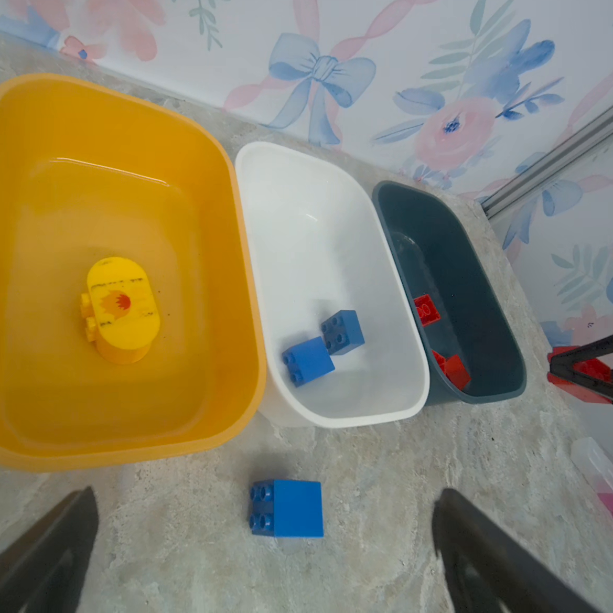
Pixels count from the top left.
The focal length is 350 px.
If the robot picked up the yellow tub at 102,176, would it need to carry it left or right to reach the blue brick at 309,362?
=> right
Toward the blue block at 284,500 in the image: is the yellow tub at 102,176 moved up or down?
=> down
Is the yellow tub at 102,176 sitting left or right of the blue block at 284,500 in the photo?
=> left
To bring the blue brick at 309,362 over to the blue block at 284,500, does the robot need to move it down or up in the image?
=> down
